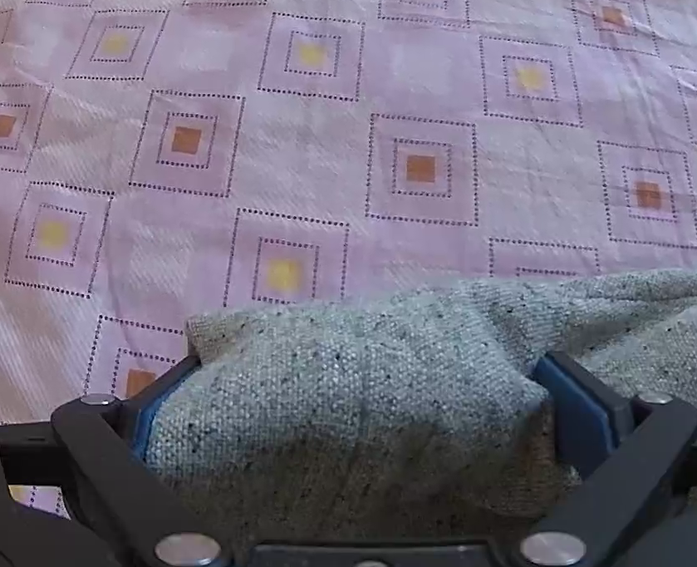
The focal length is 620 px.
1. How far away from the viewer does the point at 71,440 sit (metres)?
0.086 metres
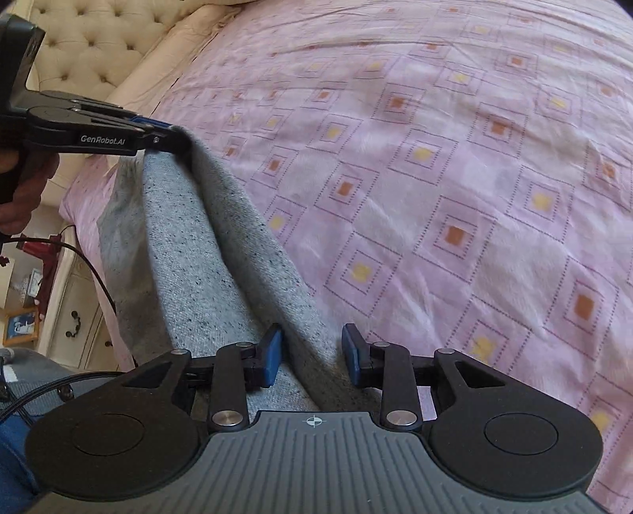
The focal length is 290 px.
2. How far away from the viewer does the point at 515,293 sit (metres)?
0.128 metres
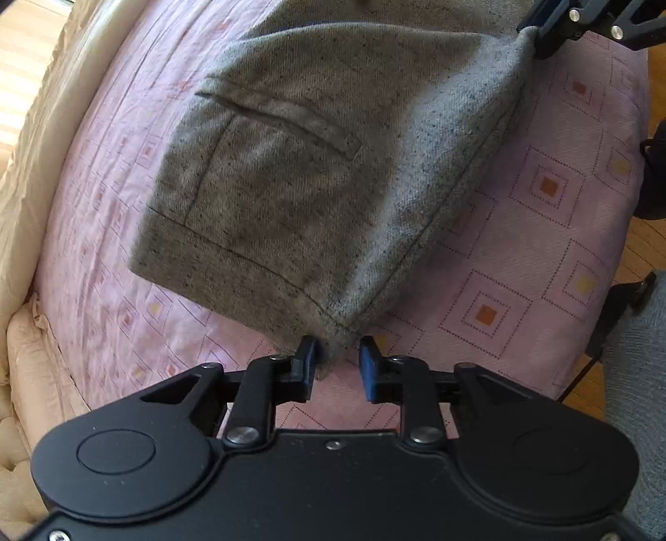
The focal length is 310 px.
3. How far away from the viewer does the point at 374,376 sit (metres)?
0.097 metres
